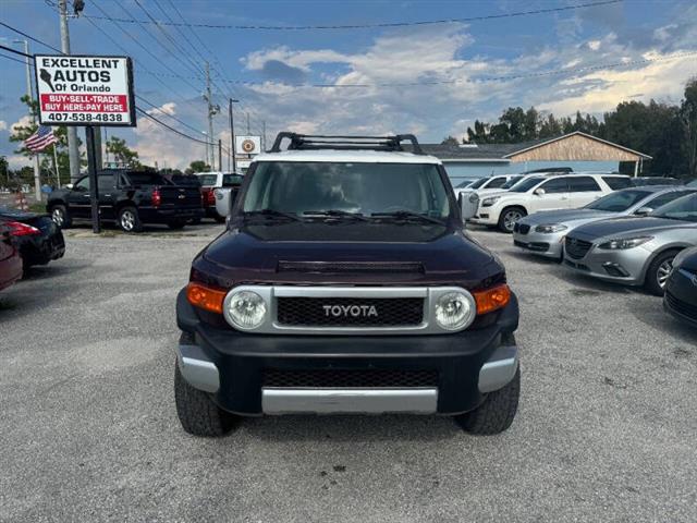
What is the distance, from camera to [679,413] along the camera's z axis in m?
3.60

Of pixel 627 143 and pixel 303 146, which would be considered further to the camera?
pixel 627 143

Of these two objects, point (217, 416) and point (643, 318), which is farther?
point (643, 318)

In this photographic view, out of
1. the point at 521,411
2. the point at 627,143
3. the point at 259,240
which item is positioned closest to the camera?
the point at 259,240

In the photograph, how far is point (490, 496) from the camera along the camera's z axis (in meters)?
2.67

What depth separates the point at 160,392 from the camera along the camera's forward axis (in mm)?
3912

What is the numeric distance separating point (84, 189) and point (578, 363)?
15287 mm

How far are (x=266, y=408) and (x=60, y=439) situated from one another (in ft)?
5.22

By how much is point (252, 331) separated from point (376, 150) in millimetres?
2793

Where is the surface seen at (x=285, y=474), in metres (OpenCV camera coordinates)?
(-0.35, 1.20, 2.86)

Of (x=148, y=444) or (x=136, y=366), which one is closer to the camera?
(x=148, y=444)

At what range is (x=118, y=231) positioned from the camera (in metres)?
15.4

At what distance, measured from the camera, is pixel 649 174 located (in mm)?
64125

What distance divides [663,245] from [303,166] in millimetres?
5377

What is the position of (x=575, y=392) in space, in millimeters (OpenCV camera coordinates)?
(1760, 1017, 3939)

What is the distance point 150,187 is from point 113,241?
223cm

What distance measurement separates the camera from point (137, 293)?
7.29 meters

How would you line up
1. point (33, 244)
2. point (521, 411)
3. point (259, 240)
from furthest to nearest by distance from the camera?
point (33, 244), point (521, 411), point (259, 240)

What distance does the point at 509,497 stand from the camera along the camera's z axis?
105 inches

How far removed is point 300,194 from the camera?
12.8 ft

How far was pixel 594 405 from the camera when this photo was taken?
372 centimetres

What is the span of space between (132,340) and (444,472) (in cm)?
361

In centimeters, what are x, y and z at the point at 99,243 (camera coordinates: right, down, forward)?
(-632, -46, 1291)
